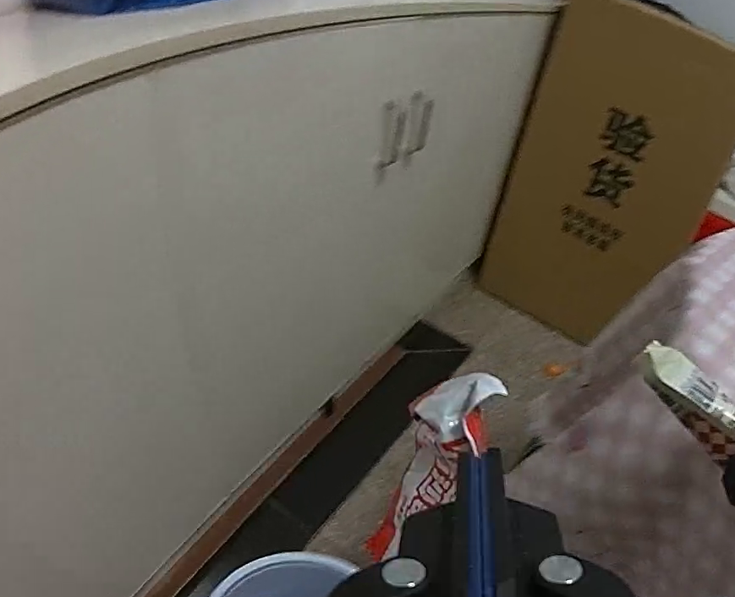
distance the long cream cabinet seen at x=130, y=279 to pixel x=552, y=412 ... 43.9 centimetres
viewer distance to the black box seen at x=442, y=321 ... Not in frame
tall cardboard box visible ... Yes
